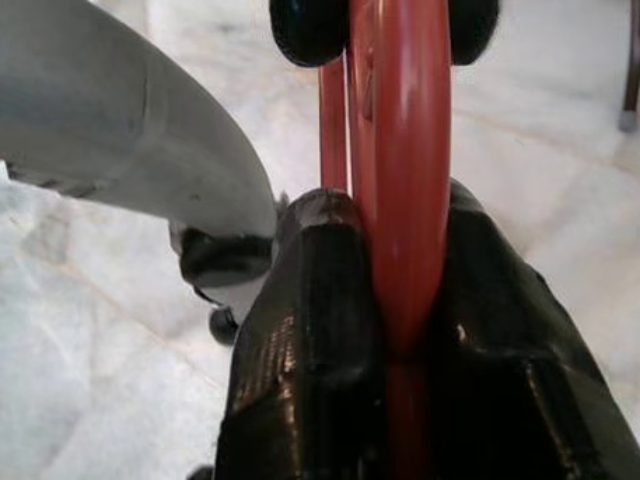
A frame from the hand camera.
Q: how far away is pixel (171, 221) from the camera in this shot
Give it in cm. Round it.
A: 39
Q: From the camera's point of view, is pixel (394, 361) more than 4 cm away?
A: yes
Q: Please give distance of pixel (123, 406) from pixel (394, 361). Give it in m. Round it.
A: 0.83
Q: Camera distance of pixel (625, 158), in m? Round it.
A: 0.81
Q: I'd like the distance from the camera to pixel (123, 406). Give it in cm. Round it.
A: 81
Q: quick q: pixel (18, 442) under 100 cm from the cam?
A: yes
